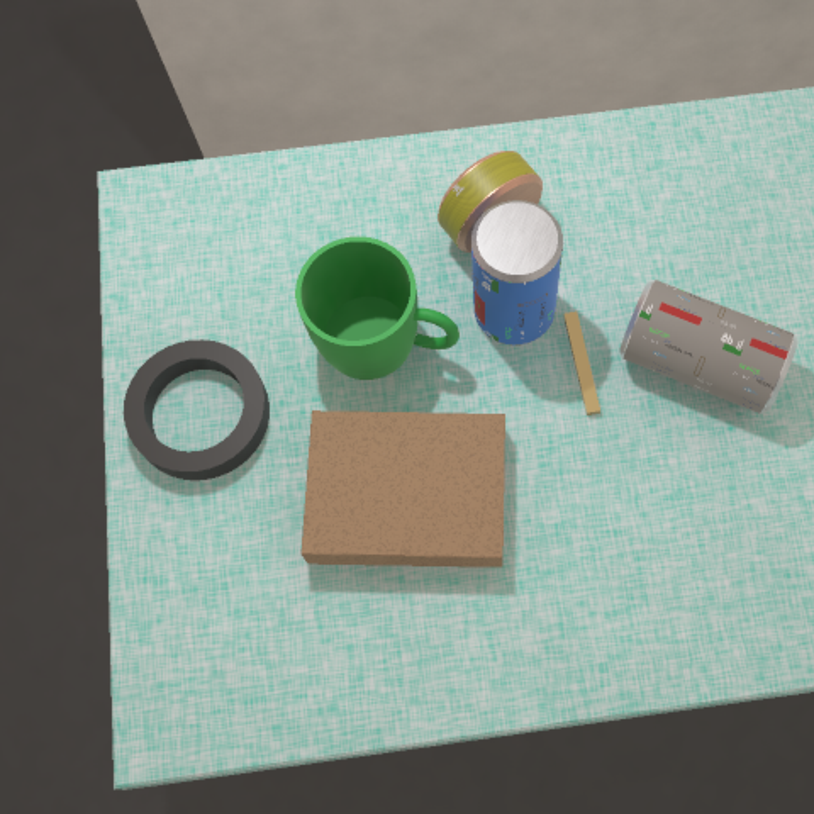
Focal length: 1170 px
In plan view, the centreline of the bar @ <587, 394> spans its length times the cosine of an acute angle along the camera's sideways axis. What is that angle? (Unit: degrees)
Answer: 81
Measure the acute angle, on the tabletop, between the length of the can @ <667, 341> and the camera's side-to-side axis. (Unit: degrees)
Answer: 25
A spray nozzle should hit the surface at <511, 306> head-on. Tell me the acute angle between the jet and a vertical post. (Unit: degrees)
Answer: 90
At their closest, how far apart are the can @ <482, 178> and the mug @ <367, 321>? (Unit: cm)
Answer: 5
